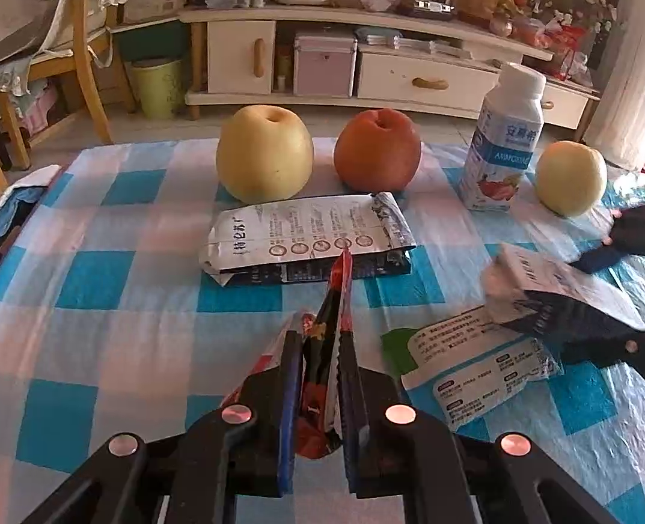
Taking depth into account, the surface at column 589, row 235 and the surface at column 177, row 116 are 143.7 cm apart.
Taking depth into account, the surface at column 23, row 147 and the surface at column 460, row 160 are 151.4 cm apart.
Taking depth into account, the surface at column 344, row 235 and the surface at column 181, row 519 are 21.3 cm apart.
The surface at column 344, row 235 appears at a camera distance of 24.6 cm.
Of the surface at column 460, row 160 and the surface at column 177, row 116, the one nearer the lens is the surface at column 460, row 160.
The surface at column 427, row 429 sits 6.8 cm from the camera.
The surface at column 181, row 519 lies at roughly 4.4 cm from the camera.
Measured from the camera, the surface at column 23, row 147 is 104.2 cm away.
